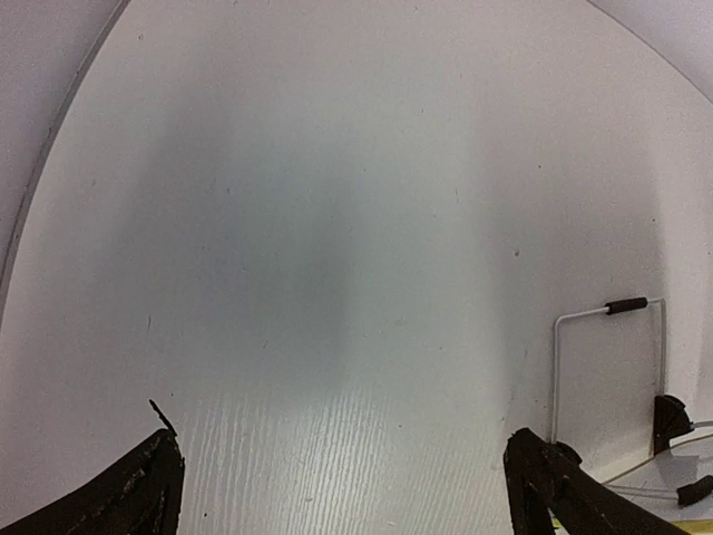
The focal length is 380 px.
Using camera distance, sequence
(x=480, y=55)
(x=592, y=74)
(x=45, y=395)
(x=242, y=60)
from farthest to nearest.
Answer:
(x=592, y=74), (x=480, y=55), (x=242, y=60), (x=45, y=395)

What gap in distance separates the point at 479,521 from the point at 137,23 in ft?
1.51

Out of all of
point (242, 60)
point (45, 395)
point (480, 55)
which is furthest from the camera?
point (480, 55)

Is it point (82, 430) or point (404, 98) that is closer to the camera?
point (82, 430)

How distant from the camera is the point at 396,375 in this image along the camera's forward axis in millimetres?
227

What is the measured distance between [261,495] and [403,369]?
121 mm

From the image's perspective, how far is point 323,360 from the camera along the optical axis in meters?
0.22

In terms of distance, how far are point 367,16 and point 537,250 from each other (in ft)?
0.76

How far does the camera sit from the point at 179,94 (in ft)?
0.74

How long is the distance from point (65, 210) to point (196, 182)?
0.10 metres

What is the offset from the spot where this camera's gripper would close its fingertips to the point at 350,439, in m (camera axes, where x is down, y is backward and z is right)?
(0.058, -0.122, 0.002)

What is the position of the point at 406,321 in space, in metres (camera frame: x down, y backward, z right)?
(0.038, -0.233, 0.037)

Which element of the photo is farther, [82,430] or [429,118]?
[429,118]

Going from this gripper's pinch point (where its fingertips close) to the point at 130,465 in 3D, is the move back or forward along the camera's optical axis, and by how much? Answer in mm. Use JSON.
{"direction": "back", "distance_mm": 26}

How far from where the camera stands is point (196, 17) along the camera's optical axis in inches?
9.38

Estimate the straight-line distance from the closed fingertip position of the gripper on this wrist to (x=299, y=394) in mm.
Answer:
127

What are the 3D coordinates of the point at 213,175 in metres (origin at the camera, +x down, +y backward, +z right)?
(-0.053, -0.223, -0.084)

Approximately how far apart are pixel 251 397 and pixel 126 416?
0.266 ft

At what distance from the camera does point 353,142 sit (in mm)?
245

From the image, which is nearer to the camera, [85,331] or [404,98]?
[85,331]

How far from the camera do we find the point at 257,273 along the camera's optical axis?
220 mm

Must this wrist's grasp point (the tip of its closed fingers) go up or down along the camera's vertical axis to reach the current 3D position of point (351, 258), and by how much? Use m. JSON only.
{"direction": "up", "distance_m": 0.053}

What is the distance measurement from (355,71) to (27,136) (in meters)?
0.25

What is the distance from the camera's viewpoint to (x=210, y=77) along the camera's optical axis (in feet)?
0.76

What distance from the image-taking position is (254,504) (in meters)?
0.20

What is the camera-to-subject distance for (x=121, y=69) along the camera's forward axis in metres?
0.22

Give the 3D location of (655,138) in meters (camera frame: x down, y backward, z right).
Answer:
(-0.142, -0.326, 0.360)
